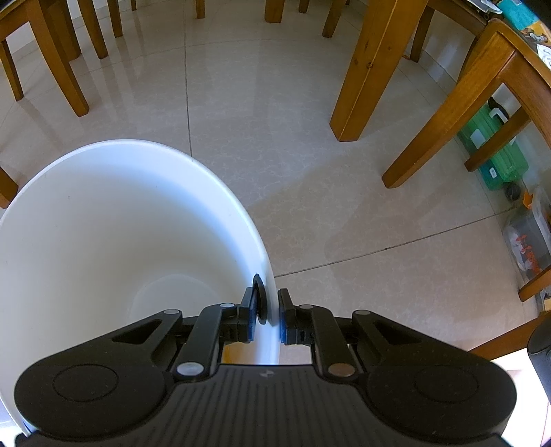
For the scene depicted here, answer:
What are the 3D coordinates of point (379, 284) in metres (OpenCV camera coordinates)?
(0.185, 0.093, 0.420)

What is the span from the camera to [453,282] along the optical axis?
441 millimetres

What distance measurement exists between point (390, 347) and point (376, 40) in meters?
0.430

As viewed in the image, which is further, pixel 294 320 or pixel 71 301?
pixel 71 301

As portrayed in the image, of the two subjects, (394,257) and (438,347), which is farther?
(394,257)

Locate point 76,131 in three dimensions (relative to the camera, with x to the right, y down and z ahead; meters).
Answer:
(-0.502, -0.257, 0.466)

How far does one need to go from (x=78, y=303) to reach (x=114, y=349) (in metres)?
0.197

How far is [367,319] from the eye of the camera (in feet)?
0.267

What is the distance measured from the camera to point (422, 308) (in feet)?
1.357

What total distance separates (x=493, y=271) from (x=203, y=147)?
0.746 metres

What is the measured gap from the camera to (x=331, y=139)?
530 mm

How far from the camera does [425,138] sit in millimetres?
353

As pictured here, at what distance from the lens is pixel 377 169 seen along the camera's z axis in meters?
0.516

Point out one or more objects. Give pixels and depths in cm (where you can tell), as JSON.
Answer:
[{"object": "bin wall", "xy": [86, 241], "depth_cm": 18.6}, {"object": "green case", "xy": [509, 160]}]

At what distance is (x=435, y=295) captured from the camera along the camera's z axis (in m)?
0.426

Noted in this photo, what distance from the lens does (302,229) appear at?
44.1 centimetres

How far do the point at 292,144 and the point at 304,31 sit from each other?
64.4cm

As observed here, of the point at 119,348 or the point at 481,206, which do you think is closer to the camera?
the point at 119,348
